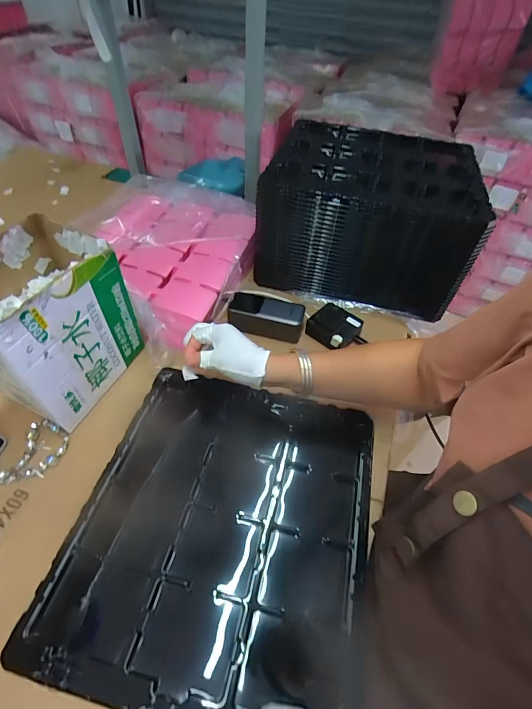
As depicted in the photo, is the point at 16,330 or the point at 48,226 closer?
the point at 16,330

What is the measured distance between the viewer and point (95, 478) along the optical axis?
451 millimetres

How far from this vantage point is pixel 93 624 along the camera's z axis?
365 millimetres

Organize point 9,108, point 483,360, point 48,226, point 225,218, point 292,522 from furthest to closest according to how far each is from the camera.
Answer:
1. point 9,108
2. point 225,218
3. point 48,226
4. point 292,522
5. point 483,360

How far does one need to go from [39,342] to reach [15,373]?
4.3 centimetres

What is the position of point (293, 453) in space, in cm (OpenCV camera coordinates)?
(3.8, 13.7, 49.4)

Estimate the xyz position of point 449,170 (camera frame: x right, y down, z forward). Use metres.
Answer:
(0.354, -0.355, 0.689)

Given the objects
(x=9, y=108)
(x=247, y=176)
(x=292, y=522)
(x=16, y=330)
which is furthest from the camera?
(x=9, y=108)

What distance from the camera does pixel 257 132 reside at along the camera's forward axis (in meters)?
0.884

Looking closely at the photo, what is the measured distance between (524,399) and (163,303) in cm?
50.5

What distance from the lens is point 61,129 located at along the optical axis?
5.555ft

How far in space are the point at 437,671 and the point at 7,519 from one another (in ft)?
1.535

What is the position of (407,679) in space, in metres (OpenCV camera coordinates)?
(0.106, 0.244, 0.268)

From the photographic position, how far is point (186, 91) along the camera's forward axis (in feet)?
5.456

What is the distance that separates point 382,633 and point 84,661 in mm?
285

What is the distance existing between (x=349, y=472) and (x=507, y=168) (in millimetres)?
1510

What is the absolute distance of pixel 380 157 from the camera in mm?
707

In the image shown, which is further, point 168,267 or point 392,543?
point 168,267

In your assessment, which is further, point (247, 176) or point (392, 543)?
point (247, 176)

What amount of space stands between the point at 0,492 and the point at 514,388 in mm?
562

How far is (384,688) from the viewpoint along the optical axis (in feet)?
0.949

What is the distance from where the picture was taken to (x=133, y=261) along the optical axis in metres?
0.648

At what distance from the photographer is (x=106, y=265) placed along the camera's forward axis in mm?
459
